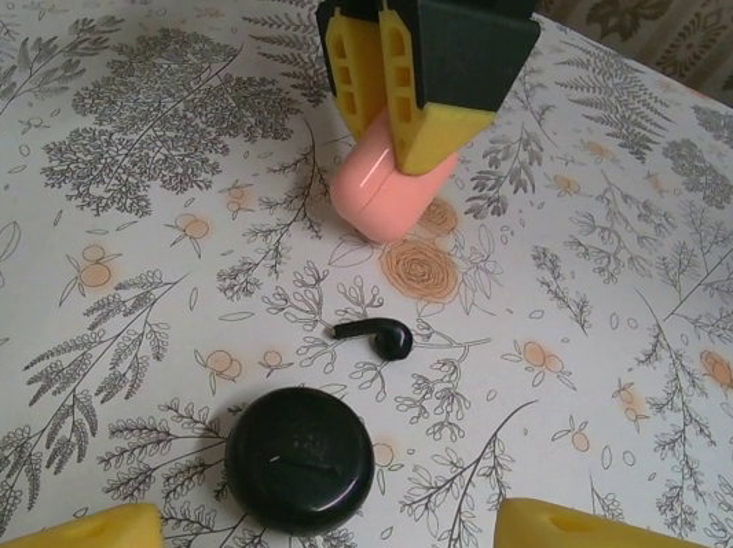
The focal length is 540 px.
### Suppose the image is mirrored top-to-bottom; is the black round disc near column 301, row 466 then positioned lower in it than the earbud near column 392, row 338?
No

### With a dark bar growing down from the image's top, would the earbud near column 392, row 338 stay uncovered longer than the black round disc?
No

